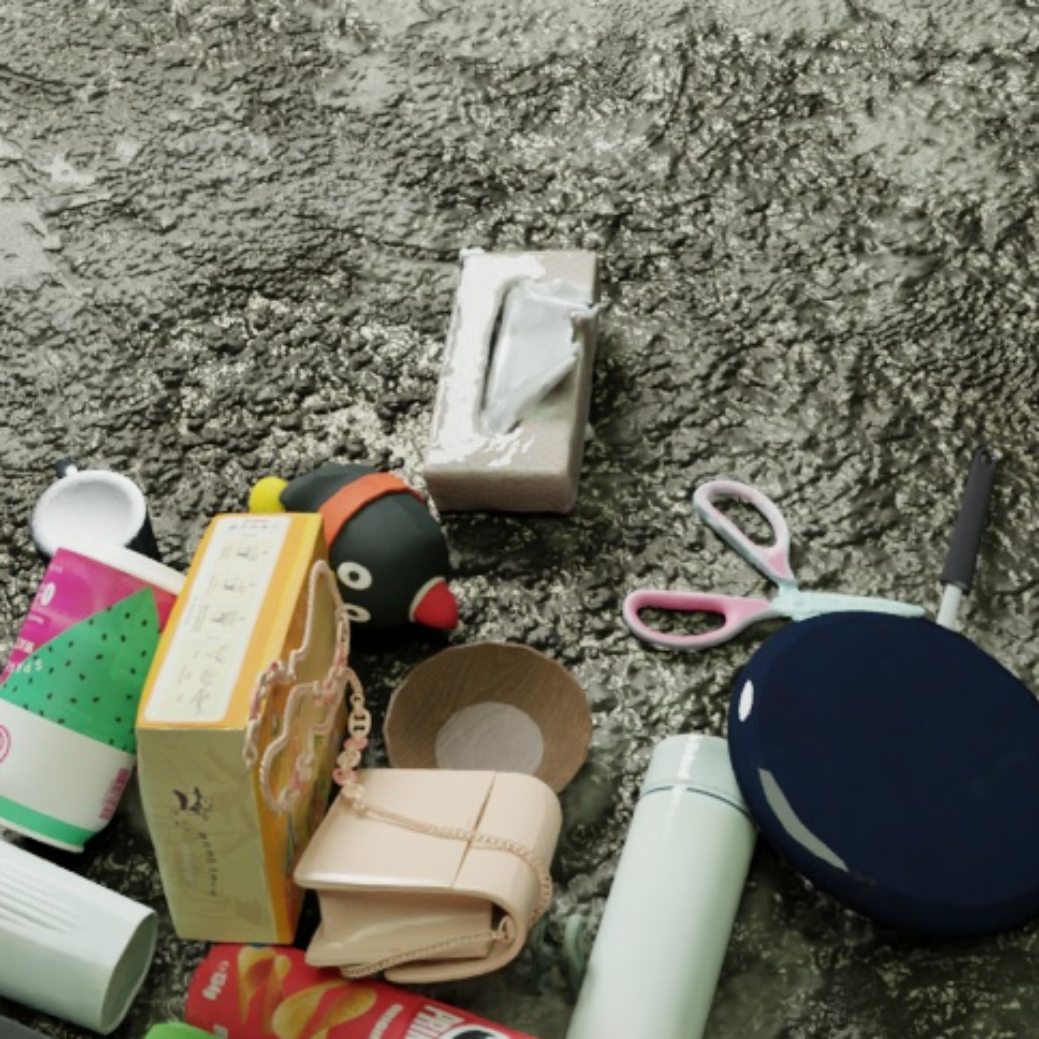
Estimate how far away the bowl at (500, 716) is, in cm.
111.7
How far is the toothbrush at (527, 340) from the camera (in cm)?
128.8
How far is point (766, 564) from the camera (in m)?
1.152
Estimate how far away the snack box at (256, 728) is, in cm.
105.0
